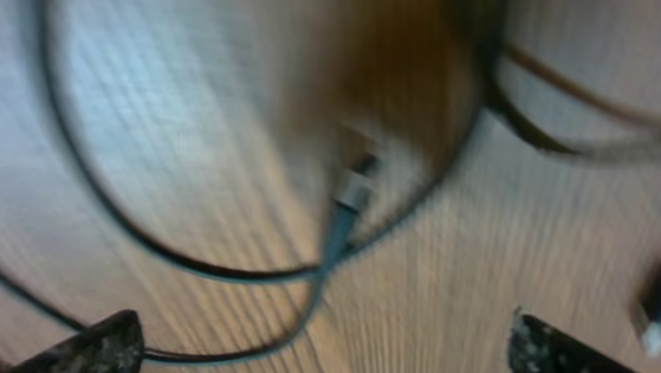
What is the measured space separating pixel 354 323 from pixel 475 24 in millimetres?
127

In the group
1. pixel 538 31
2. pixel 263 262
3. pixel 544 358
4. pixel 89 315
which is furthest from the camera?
pixel 89 315

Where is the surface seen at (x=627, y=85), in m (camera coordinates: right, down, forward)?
(0.079, -0.027, 0.102)

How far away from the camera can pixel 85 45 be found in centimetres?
10.6

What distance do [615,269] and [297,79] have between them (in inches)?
5.23

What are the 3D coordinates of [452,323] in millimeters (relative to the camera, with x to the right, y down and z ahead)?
(53, 59, 164)

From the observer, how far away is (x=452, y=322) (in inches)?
6.45

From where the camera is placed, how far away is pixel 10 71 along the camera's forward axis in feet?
0.369

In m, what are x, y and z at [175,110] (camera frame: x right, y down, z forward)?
(-0.047, -0.023, 0.116)

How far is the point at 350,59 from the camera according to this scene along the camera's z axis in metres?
0.104

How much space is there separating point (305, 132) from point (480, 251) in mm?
77

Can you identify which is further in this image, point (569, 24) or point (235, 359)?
point (235, 359)

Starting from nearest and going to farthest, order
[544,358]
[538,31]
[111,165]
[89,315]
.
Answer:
[544,358], [538,31], [111,165], [89,315]

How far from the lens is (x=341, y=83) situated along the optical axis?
10.8cm

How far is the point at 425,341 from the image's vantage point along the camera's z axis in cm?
17.3

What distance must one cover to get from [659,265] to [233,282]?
0.161m

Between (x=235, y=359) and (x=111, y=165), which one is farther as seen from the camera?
(x=235, y=359)

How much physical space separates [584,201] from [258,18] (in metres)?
0.115

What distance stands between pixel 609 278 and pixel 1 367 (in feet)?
1.012

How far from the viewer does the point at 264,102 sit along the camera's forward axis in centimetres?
11.3

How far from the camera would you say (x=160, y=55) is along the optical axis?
10.7 centimetres

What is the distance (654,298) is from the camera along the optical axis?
0.146 meters

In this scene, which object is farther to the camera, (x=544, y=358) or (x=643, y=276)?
(x=643, y=276)
